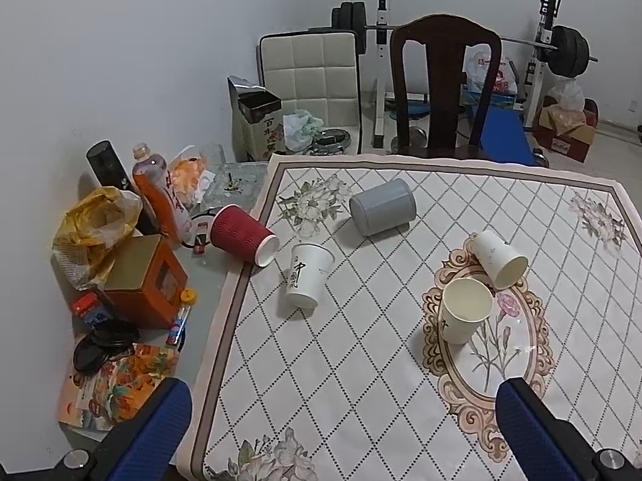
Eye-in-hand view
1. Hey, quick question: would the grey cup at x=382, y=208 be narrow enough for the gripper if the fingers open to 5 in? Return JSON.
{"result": true}
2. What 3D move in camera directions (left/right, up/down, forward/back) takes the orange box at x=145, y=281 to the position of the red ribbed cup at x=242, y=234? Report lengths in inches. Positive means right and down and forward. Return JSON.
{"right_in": 5, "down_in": -3, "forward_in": 4}
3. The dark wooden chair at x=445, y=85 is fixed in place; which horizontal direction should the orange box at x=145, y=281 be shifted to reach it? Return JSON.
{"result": "right"}
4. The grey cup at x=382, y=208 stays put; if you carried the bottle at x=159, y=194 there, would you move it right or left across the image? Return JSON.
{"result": "right"}
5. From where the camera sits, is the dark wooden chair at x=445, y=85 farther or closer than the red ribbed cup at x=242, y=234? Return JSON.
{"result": "farther"}
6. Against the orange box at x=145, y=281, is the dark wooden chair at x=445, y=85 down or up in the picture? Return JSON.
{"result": "up"}
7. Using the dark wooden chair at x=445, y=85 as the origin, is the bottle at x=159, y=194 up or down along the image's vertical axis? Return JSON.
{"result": "down"}
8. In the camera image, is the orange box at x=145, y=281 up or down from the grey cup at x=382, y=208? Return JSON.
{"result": "down"}
